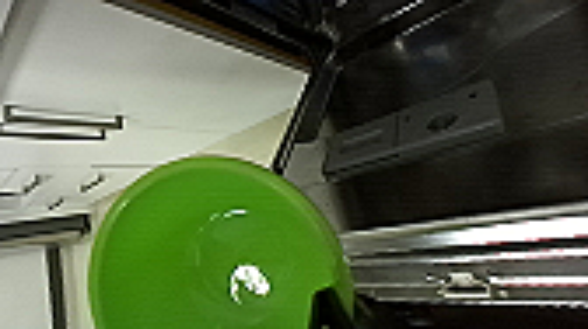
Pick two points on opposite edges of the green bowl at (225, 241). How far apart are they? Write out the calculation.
Real size ≈ 12.7 cm
Edges: (96, 241), (337, 241)
Size in the image = 337 - 96 = 241 px
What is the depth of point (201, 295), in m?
0.19
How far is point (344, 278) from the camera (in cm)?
12.1
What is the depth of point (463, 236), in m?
0.25
